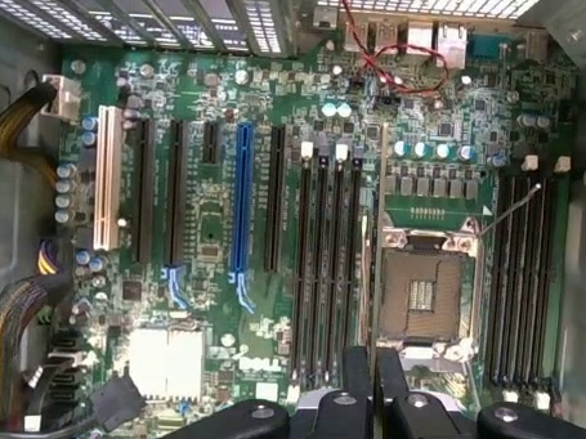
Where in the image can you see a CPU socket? x=423, y=287
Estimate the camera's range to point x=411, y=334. ~31.9 cm
